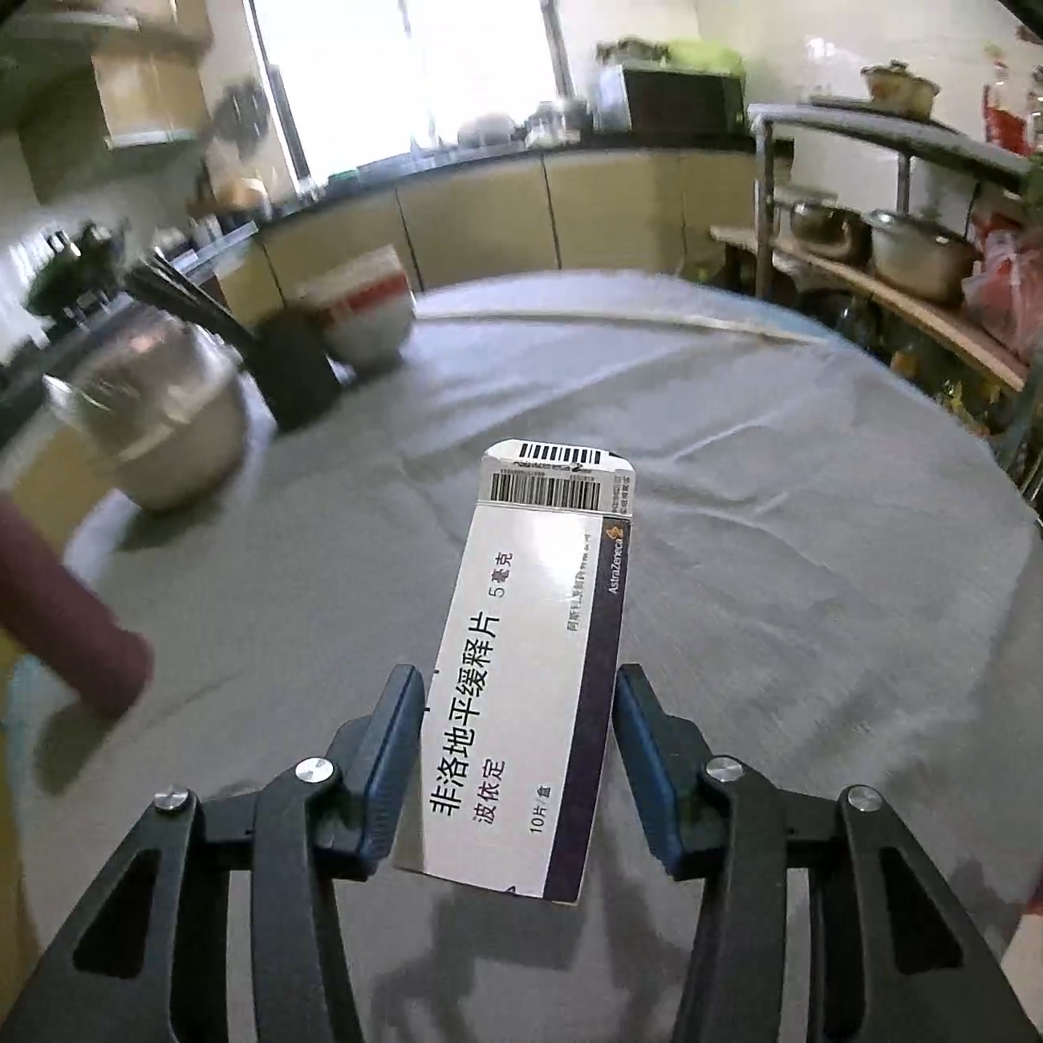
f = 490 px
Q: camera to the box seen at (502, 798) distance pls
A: Approx. 10cm.
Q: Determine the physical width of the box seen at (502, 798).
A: Approx. 4cm.
